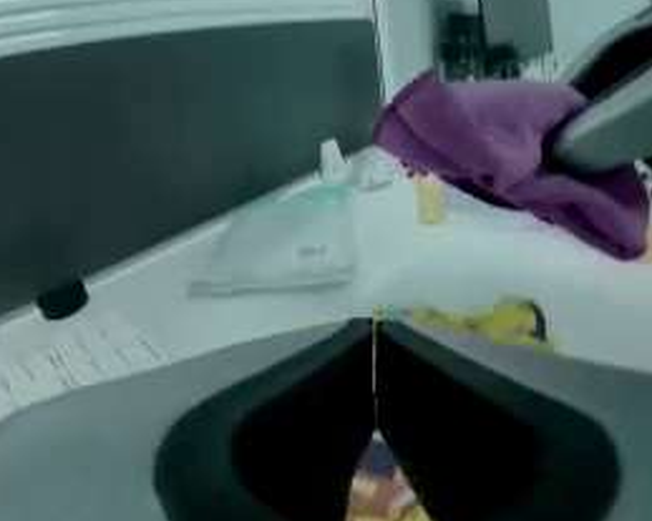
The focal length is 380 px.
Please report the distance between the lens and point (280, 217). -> 48.2 cm
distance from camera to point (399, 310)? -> 32.9 cm
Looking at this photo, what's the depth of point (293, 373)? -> 8.8 cm
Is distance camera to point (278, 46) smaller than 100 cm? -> yes
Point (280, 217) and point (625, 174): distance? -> 39.4 cm
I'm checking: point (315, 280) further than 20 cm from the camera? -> yes
